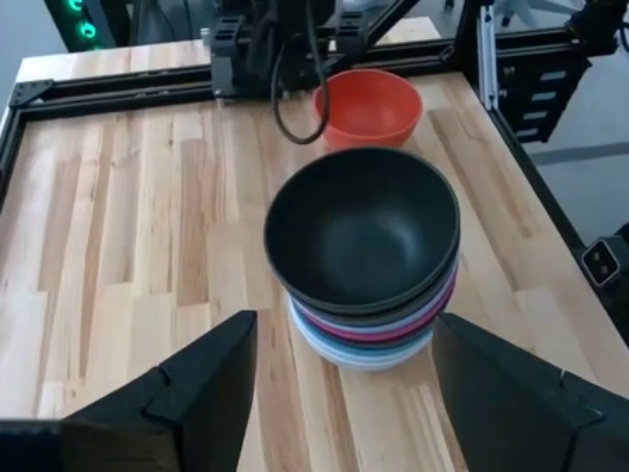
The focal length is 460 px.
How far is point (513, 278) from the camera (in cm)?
54.7
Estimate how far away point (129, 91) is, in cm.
74.0
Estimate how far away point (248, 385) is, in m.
0.09
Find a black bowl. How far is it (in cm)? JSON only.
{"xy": [360, 233], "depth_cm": 39.9}
